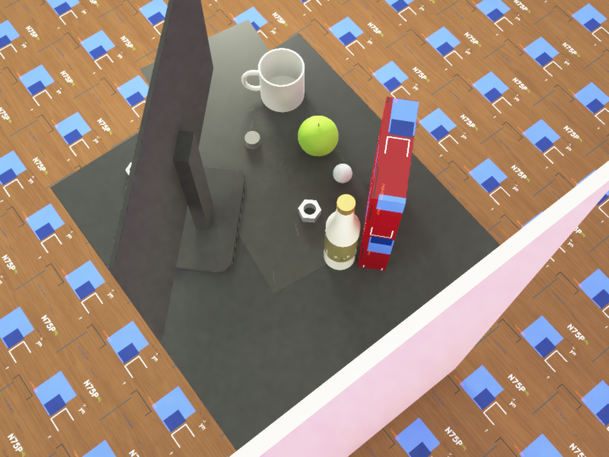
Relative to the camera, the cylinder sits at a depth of 4.8 feet.
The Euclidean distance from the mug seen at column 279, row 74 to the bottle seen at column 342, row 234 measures 1.5 feet.
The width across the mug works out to 0.4 feet.
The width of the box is 0.2 feet.
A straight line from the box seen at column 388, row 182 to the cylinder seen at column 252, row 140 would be 1.4 feet long.
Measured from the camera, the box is 3.6 feet away.
